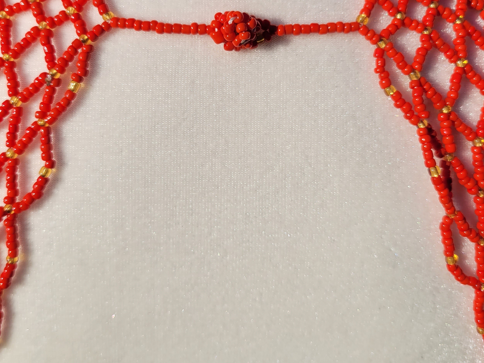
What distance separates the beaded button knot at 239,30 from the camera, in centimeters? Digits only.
24.7
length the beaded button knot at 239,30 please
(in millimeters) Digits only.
22
